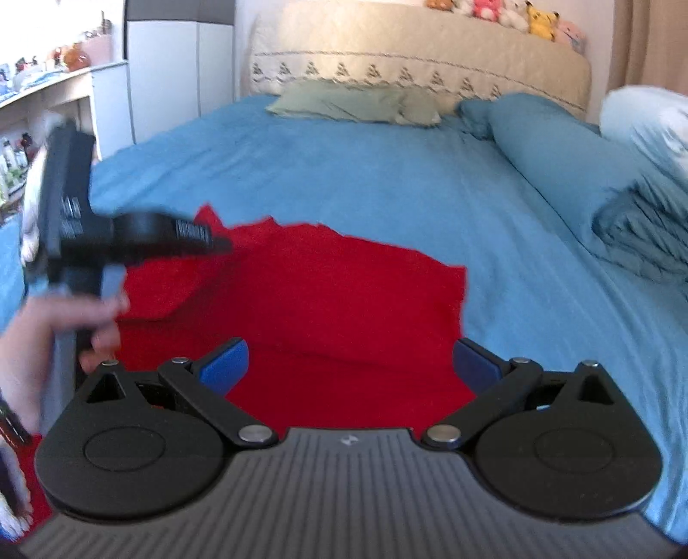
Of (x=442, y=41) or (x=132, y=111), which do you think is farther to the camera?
(x=442, y=41)

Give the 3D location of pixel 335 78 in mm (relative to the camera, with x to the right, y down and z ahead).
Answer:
(-63, -947, 1341)

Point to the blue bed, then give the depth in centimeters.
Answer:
[387, 172], 65.8 centimeters

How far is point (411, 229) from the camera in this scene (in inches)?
18.33

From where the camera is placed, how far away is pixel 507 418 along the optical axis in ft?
0.192

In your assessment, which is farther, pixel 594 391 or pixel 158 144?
pixel 158 144

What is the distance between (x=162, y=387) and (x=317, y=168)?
633mm

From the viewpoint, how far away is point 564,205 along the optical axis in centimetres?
46.8

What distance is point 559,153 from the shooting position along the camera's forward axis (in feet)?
1.649

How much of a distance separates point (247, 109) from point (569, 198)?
1.224 metres

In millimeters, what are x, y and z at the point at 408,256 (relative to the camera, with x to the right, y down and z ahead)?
(76, -22, 402)

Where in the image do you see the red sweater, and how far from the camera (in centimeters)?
[327,293], 33.9 centimeters

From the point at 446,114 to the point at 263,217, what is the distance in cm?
116.8

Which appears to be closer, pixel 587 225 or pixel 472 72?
pixel 587 225

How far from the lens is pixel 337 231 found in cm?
44.6

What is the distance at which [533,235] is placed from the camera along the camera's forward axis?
0.462 metres

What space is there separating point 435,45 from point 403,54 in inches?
6.38

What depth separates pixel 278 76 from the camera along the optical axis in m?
1.390

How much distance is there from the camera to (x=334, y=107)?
108.0cm
